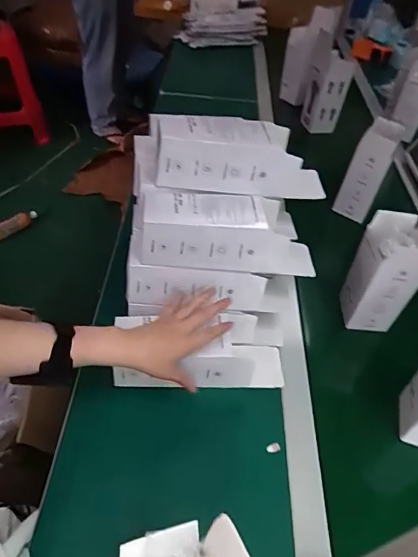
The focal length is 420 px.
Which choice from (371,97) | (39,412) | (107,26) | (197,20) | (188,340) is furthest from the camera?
(107,26)

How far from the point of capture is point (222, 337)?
0.551 metres

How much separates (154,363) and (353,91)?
910mm

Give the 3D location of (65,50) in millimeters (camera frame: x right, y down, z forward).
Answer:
(-768, -1223, 2250)

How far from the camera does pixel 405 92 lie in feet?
3.437

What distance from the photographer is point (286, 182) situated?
582mm

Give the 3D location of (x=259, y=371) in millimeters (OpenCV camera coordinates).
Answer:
(79, 145, 653)

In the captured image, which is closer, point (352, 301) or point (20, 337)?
point (20, 337)

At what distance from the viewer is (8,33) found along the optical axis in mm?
1950

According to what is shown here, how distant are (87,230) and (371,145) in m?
1.508

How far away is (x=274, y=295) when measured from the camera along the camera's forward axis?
63.5cm

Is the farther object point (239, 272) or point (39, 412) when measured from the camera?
point (39, 412)

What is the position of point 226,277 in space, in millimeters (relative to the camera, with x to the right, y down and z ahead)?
(24, -1, 585)

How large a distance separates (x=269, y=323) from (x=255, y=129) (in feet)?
0.960

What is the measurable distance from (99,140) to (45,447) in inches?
73.09

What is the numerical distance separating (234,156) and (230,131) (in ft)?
0.118

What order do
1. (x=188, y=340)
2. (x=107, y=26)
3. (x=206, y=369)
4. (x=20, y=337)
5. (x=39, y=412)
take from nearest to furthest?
(x=20, y=337)
(x=188, y=340)
(x=206, y=369)
(x=39, y=412)
(x=107, y=26)

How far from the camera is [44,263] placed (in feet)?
6.470

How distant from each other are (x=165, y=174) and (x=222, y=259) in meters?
0.137

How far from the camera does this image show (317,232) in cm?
95.5

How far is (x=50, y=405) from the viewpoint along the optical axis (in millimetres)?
851

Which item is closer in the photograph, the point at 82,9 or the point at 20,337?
the point at 20,337

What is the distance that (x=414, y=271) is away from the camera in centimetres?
59.4
